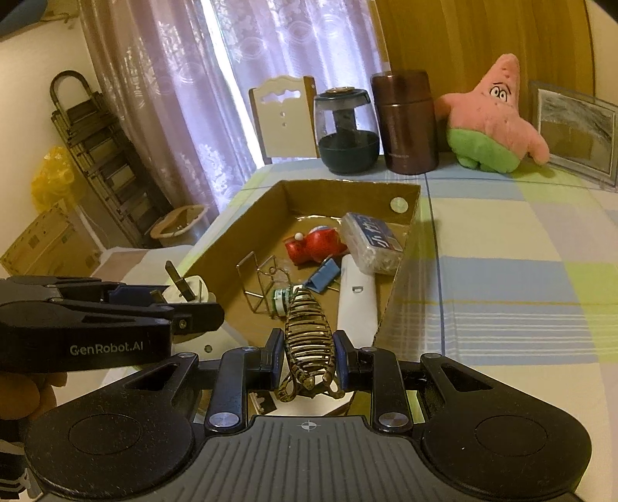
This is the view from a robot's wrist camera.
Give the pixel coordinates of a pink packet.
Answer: No pink packet in view, so I can't say.
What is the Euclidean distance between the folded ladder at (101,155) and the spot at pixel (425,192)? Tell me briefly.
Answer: approx 2.077 m
